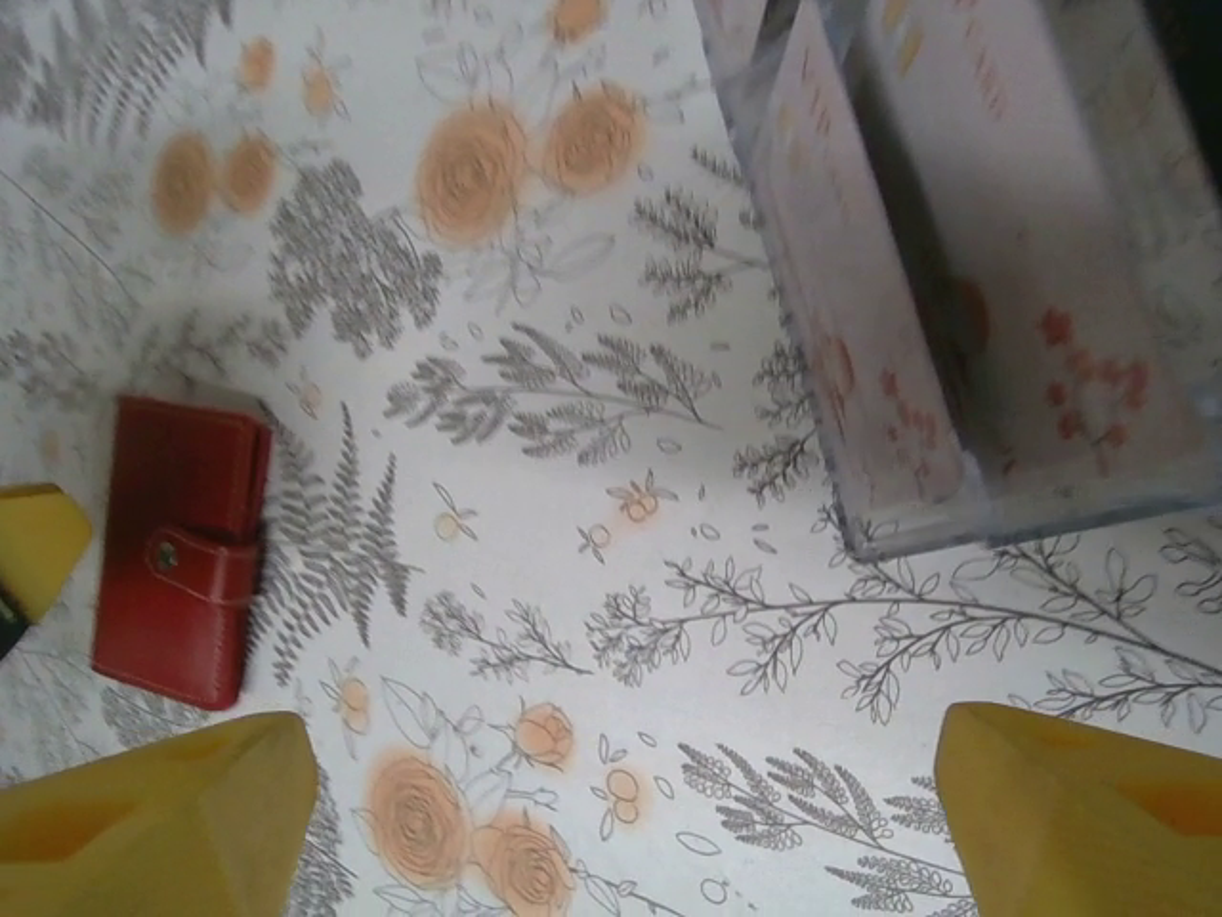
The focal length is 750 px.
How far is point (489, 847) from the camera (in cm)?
21.1
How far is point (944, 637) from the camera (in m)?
0.156
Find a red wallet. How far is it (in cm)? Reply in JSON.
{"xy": [188, 476], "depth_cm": 25.9}
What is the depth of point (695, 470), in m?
0.184
